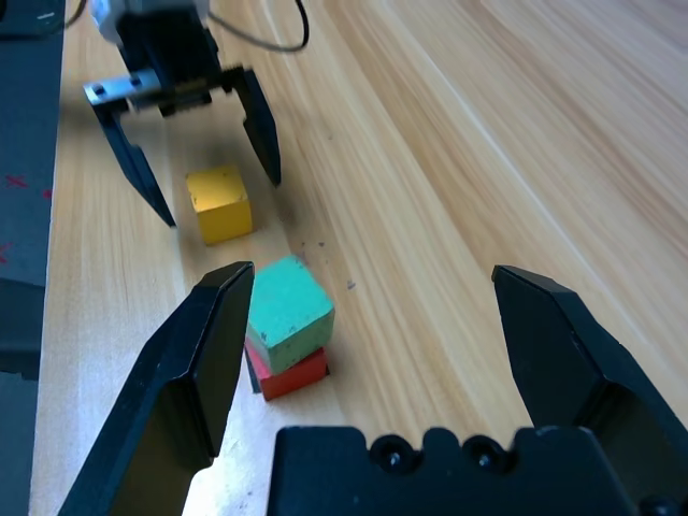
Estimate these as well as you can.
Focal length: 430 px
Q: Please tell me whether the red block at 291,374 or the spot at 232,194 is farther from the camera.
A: spot at 232,194
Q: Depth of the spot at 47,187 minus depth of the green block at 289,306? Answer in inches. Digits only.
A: 43.8
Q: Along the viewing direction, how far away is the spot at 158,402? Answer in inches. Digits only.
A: 2.9
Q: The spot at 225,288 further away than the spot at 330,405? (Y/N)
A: N
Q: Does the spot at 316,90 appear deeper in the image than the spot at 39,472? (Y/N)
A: Y
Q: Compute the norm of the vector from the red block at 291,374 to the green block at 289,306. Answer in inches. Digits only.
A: 1.9
